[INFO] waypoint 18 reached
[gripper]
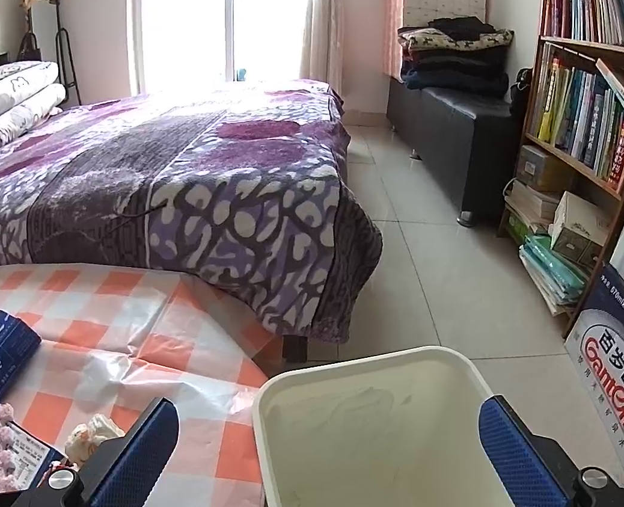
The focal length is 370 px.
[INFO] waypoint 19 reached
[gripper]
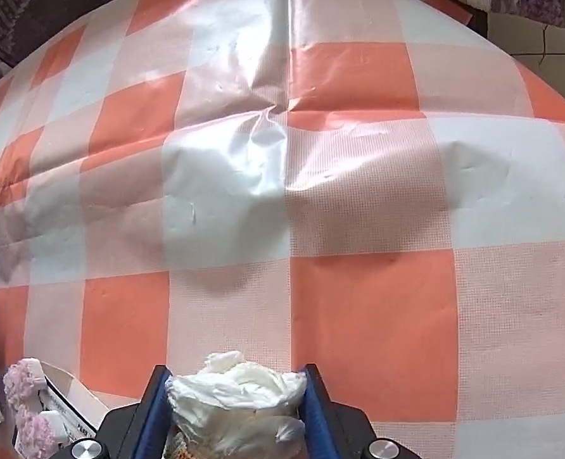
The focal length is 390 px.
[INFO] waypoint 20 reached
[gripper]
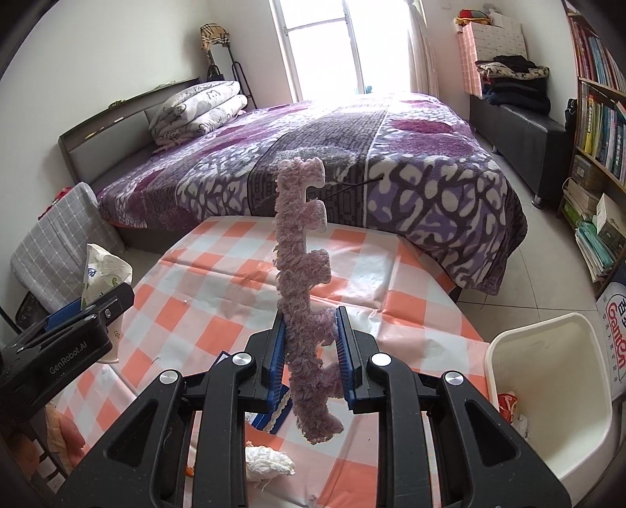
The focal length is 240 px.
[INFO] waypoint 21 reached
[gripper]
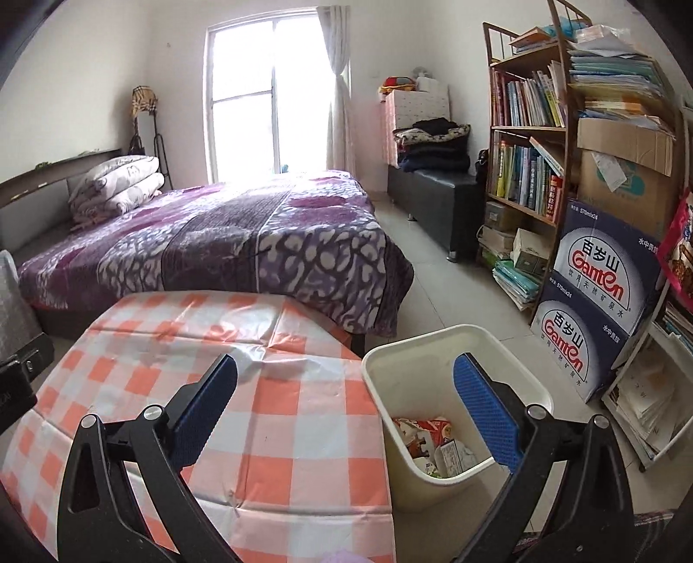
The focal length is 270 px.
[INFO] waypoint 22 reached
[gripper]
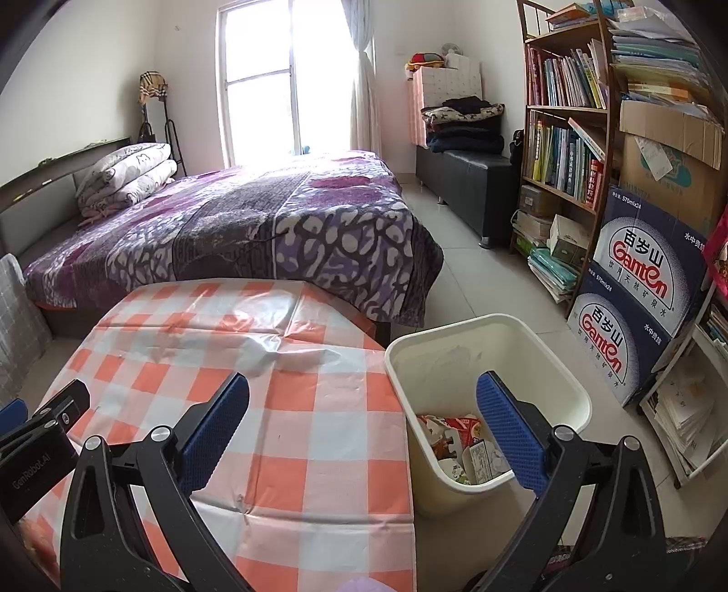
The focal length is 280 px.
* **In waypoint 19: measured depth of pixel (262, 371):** 0.107 meters
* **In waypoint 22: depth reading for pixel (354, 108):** 1.954 meters
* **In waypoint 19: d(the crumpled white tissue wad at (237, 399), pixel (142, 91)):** 0.169 meters
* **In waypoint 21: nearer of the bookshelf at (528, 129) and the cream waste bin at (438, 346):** the cream waste bin
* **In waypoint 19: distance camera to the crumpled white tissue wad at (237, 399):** 0.098 meters
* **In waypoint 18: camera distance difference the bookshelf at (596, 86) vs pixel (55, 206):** 0.122 meters
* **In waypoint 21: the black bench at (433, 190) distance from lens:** 1.298 meters
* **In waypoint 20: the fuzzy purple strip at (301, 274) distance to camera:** 0.111 meters
